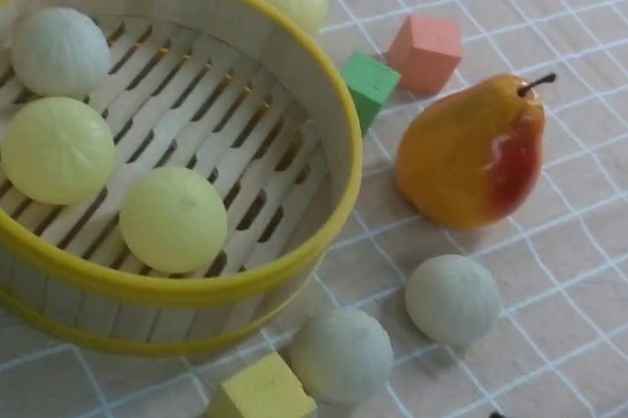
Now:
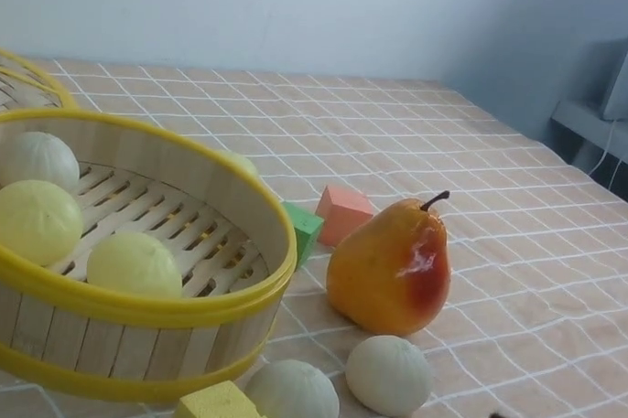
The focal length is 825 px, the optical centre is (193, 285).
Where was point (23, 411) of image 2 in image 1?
[58, 383]
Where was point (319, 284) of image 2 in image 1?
[388, 156]
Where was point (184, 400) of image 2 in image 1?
[225, 380]
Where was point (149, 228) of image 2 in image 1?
[192, 118]
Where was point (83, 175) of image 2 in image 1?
[115, 41]
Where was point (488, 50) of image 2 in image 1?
out of view
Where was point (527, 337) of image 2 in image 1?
[619, 207]
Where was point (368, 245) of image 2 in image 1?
[447, 136]
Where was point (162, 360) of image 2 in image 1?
[202, 325]
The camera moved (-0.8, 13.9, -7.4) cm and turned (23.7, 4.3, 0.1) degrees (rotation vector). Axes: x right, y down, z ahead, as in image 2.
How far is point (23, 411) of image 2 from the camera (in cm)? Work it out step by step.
Match in image 1: (58, 383)
Lens distortion: small
With the camera's turn undone = (58, 383) rotated by (-23.7, -4.3, -0.1) degrees = (-33, 776)
Disparity in y = 776 − 411 = 365 px
Pixels from centre = 776 − 285 = 491 px
Depth = (focal length × move down − pixels from centre × move ahead) / disparity = (825 × 13.9 − 491 × (-7.4)) / 365 = (11467.5 − (-3633.4)) / 365 = 15100.9 / 365 = 41.4 cm
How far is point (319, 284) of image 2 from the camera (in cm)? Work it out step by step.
Match in image 1: (388, 156)
Lens distortion: small
With the camera's turn undone = (388, 156) rotated by (-23.7, -4.3, -0.1) degrees = (326, 502)
Disparity in y = 502 − 284 = 218 px
Pixels from centre = 502 − 285 = 217 px
Depth = (focal length × move down − pixels from centre × move ahead) / disparity = (825 × 13.9 − 217 × (-7.4)) / 218 = (11467.5 − (-1605.8)) / 218 = 13073.3 / 218 = 60.0 cm
